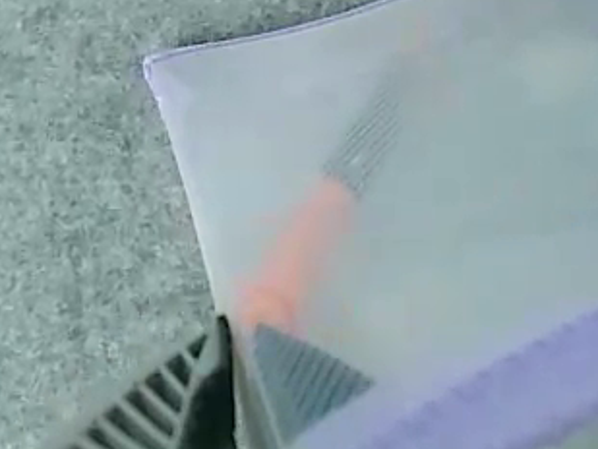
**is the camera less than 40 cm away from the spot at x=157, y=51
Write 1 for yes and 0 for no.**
1

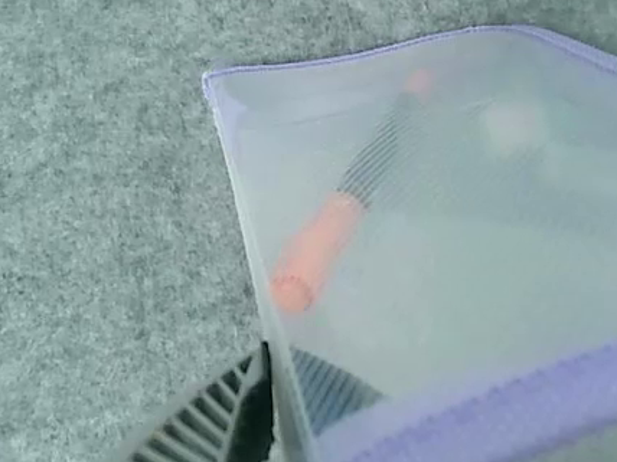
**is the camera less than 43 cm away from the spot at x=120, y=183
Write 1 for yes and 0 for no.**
1

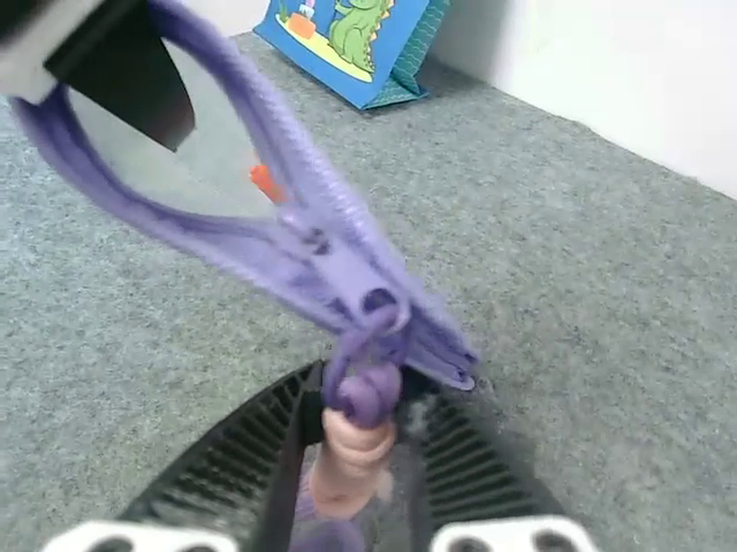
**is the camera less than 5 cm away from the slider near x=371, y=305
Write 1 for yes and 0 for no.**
0

